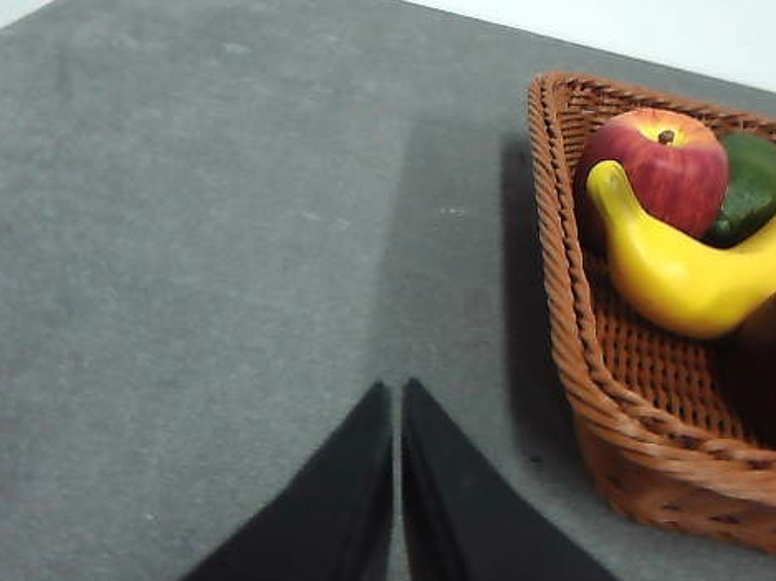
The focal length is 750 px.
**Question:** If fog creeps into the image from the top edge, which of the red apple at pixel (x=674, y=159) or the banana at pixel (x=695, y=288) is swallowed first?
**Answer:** The red apple

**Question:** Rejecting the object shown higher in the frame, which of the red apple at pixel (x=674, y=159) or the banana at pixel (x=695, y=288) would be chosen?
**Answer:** The banana

